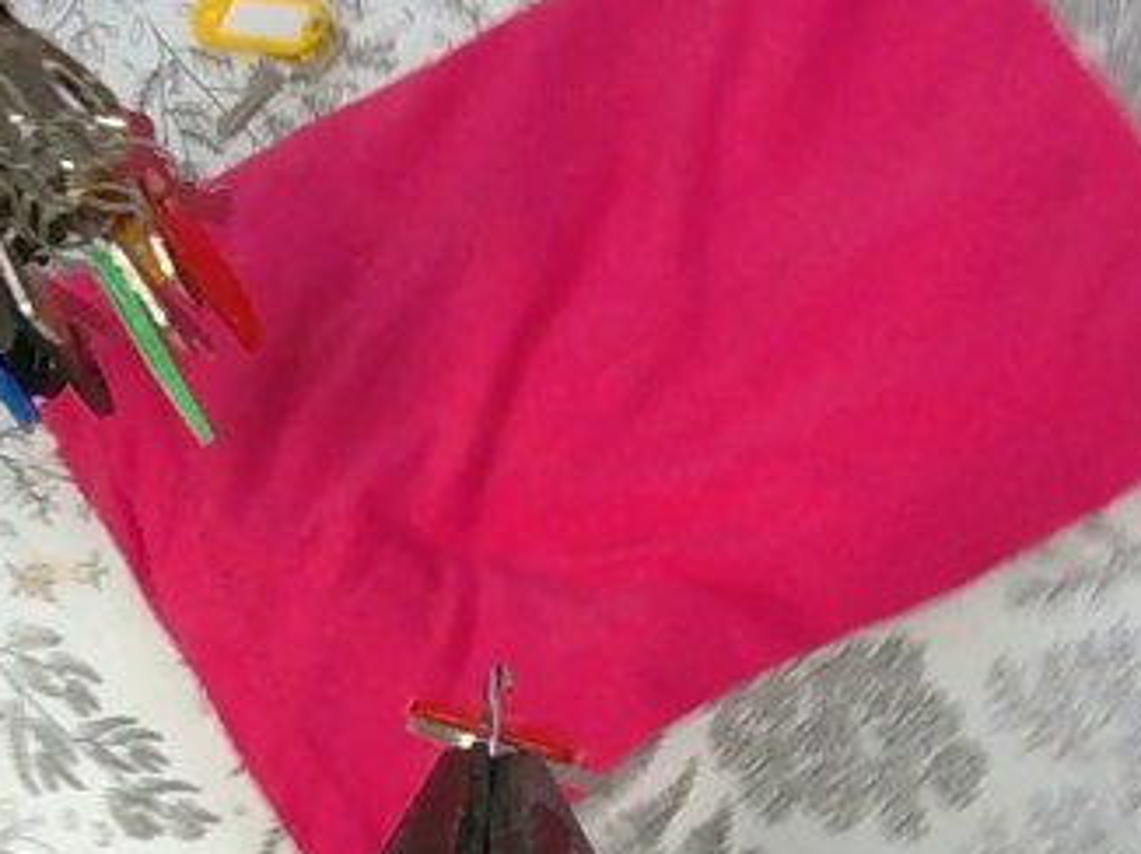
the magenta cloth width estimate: 29.1 centimeters
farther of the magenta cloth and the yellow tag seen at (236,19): The yellow tag
